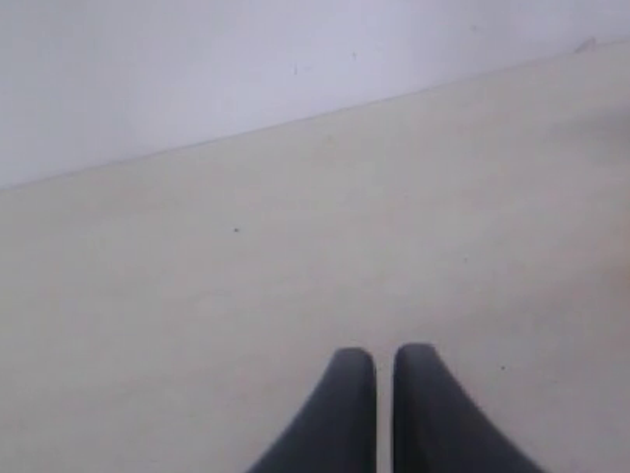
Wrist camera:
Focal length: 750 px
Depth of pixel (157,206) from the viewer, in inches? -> Approx. 22.9 inches.
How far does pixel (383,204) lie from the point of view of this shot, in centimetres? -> Approx. 52.7 centimetres.
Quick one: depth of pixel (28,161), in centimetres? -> Approx. 66.4 centimetres.
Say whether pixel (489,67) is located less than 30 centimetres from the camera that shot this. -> No.
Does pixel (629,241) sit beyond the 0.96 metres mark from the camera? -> No.
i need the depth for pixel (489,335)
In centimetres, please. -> Approx. 39.6 centimetres.
